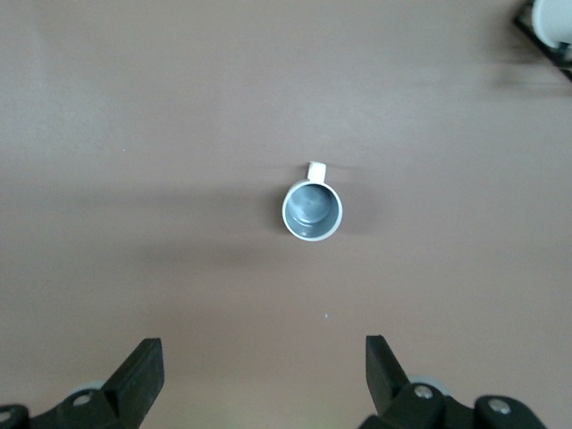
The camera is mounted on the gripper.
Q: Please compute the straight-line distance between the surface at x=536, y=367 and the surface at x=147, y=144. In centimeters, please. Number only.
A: 78.8
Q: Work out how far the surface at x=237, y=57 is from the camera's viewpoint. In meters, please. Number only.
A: 0.530
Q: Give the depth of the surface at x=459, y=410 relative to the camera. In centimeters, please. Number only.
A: 10.3
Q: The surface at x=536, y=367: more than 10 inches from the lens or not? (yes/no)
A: Yes
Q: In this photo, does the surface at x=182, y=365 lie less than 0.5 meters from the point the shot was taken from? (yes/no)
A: No
